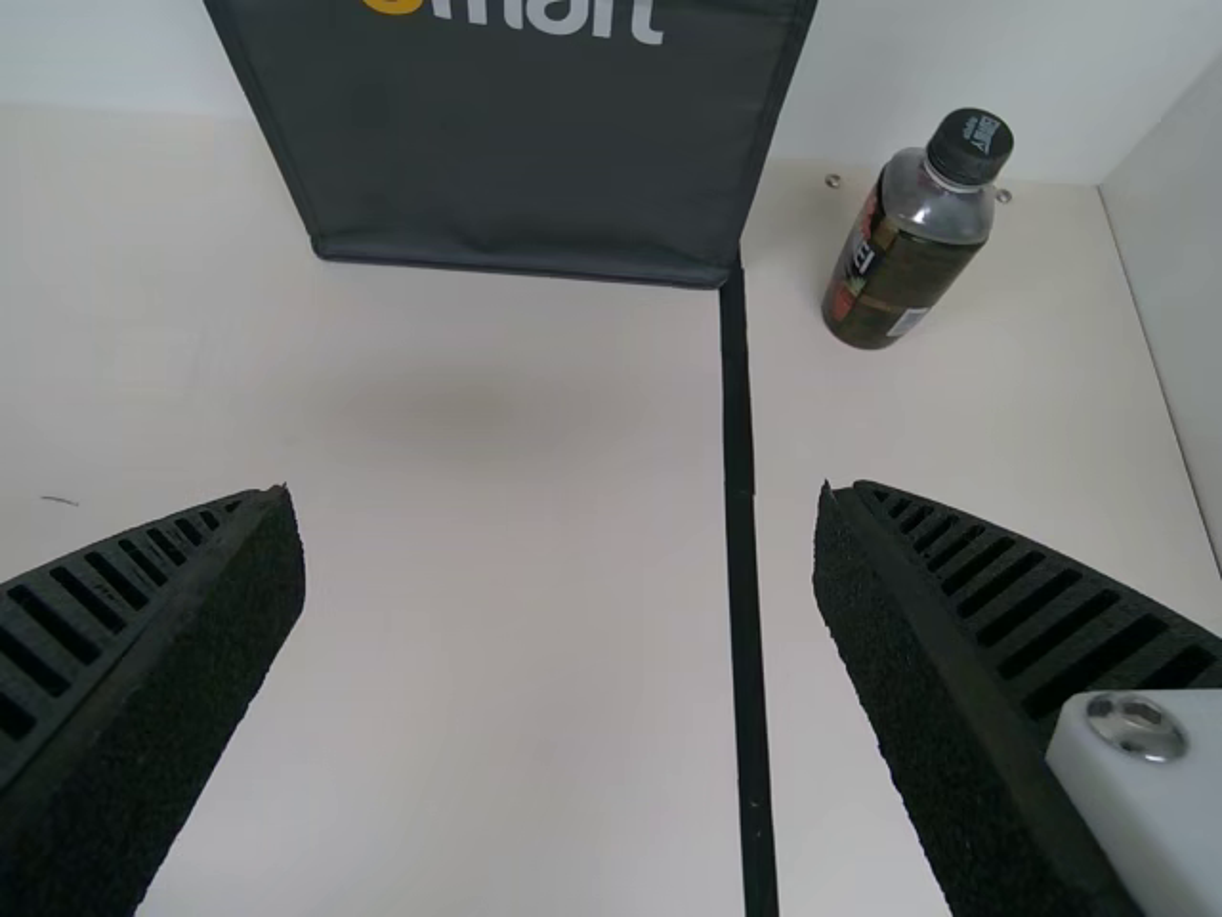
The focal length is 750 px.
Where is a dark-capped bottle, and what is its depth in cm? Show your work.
Pixel: (913, 239)
Edges: (862, 348), (981, 110)
Span in the image = √((981 - 862)² + (348 - 110)²) = 266 px
Actual span ≈ 16.5 cm
Depth = focal length · actual span / span in the image = 750 · 16.5 / 266 = 46.5 cm
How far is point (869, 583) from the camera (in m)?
0.094
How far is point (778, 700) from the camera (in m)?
0.421
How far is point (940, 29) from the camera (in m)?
0.507
